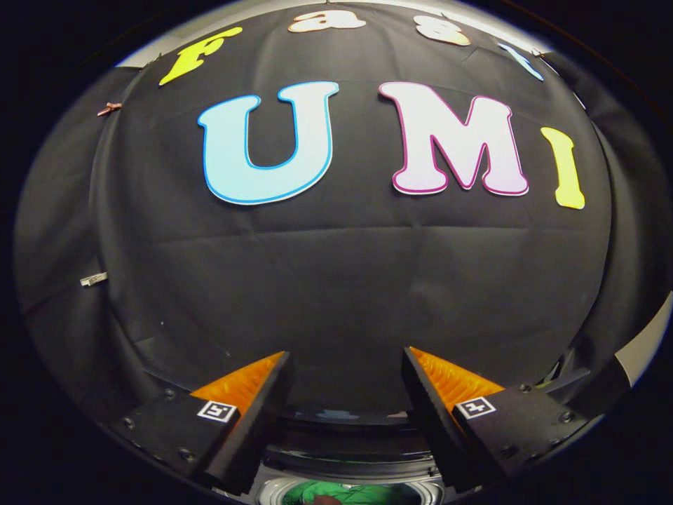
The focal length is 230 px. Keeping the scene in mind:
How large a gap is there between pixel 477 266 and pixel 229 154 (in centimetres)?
60.8

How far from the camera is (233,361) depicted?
0.532 m

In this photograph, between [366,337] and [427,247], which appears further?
[366,337]

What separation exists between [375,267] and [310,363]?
0.331 meters

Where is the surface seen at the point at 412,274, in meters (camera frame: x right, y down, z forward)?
(0.159, 0.052, 0.460)

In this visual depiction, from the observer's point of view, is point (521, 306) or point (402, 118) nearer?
point (402, 118)

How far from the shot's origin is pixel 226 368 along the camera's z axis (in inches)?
21.42

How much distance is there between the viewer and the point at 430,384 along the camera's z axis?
0.092 meters

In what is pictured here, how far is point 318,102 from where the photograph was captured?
0.374 meters

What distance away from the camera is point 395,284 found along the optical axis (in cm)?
46.6

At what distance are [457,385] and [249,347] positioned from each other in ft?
1.813

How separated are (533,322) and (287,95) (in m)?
0.966

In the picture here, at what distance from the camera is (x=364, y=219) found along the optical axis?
0.435 metres

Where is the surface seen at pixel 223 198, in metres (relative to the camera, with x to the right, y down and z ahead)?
(-0.235, -0.131, 0.424)

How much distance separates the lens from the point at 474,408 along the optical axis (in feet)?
0.185

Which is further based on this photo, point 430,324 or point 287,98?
point 430,324

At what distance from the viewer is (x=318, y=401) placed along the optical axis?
563 millimetres

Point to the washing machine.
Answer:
(350, 449)
